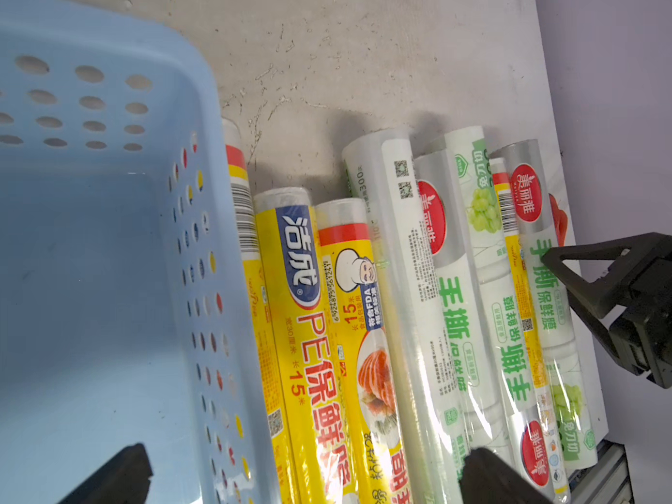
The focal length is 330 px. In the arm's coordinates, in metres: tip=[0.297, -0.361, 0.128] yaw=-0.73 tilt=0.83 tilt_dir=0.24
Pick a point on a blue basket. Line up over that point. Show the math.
Blue basket: pixel (54, 330)
Where the gripper would land: (265, 438)
Gap right in the image ≈ -0.075 m
Gap up in the image ≈ 0.039 m
Image right, in the arm's axes = (cos(yaw), sin(yaw)) = (cos(-0.73), sin(-0.73)) = (0.745, -0.667)
Image up, in the arm's axes = (-sin(yaw), cos(yaw)) = (0.667, 0.745)
Move = gap right * image right + gap up * image up = -0.075 * (0.745, -0.667) + 0.039 * (0.667, 0.745) = (-0.030, 0.079) m
New position = tip + move = (0.297, -0.361) + (-0.030, 0.079) = (0.267, -0.282) m
Length of the move = sqrt((-0.030)^2 + 0.079^2) = 0.085 m
Lined up already (within 0.02 m)? 0.085 >= 0.02, so no
